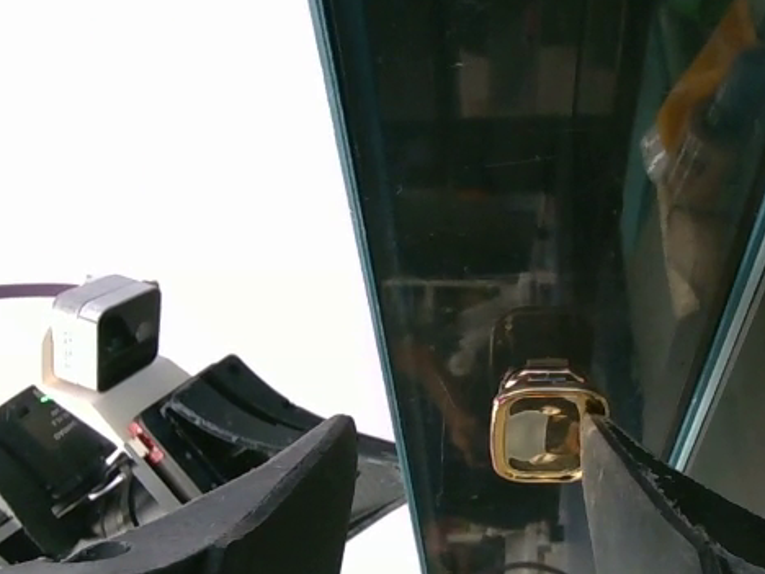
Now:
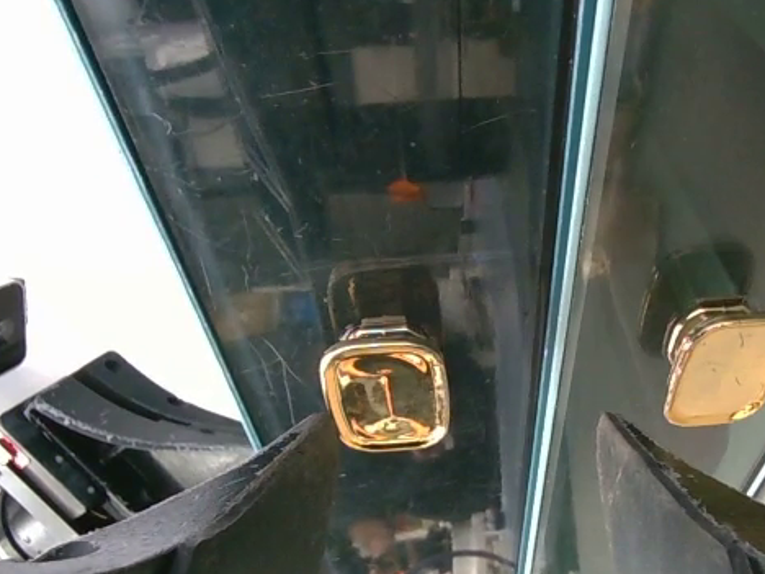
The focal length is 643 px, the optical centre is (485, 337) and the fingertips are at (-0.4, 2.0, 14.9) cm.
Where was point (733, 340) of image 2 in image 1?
out of view
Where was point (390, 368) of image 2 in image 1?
[552, 410]
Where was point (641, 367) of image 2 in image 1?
out of view
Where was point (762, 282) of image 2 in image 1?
out of view
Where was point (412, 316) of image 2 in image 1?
[571, 357]
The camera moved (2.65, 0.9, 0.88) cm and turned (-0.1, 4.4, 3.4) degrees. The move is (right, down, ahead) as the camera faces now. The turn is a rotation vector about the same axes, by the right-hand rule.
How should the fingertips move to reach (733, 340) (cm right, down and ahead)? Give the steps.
Match in image 1: out of view, so can't triangulate
Estimated depth ≈ 14.4 cm
Right of the camera = (x - centre x) * depth / focal length = (733 - 485) * 14.4 / 643 = 5.6 cm
Down from the camera = (y - centre y) * depth / focal length = (340 - 337) * 14.4 / 643 = 0.1 cm
From the fingertips = (right, down, depth) - fingertips = (5.6, 0.1, 14.4) - (-0.4, 2.0, 14.9) = (6.0, -1.9, -0.5) cm
Would the fingertips close on that exact spot? no
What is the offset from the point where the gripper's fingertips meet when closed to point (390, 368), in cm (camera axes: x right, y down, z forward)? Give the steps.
Match in image 1: (552, 410)
Lens distortion: small
Without the rotation = (552, 410) rotated by (0.1, -4.4, -3.4) degrees = (507, 406)
Shift in x = 507 - 390 = 117 px
Pixels from centre = 507 - 485 = 22 px
Depth = (focal length * move right - pixels from centre * move ahead) / shift = (643 * 2.65 - 22 * 0.88) / 117 = (1703.95 - 19.36) / 117 = 1684.59 / 117 = 14.4 cm
Right of the camera = (x - centre x) * depth / focal length = (390 - 485) * 14.4 / 643 = -2.1 cm
Down from the camera = (y - centre y) * depth / focal length = (368 - 337) * 14.4 / 643 = 0.7 cm
From the fingertips = (right, down, depth) - fingertips = (-2.1, 0.7, 14.4) - (-0.4, 2.0, 14.9) = (-1.7, -1.3, -0.5) cm
Would the fingertips close on that exact spot? maybe
